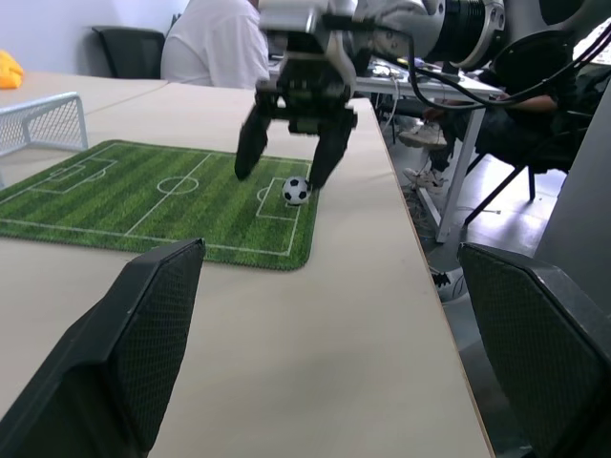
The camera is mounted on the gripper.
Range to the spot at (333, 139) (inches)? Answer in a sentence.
Relative to the camera, the spot at (333, 139) sits at a depth of 11.2 inches.
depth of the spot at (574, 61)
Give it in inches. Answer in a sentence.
Looking through the camera, the spot at (574, 61) is about 12.4 inches away.
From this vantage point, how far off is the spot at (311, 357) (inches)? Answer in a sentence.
From where the picture was taken, the spot at (311, 357) is about 6.5 inches away.
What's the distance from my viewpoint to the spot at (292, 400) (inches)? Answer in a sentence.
The spot at (292, 400) is at a depth of 5.7 inches.
